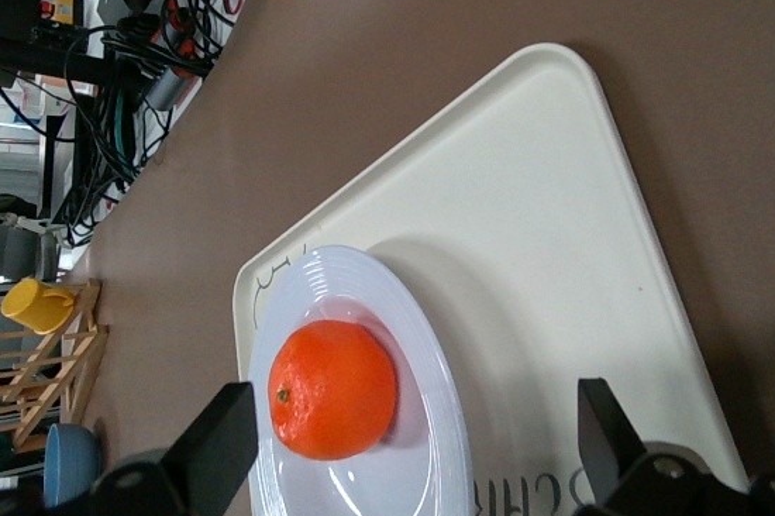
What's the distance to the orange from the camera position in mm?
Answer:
279 mm, roughly.
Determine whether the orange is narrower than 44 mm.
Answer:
Nope.
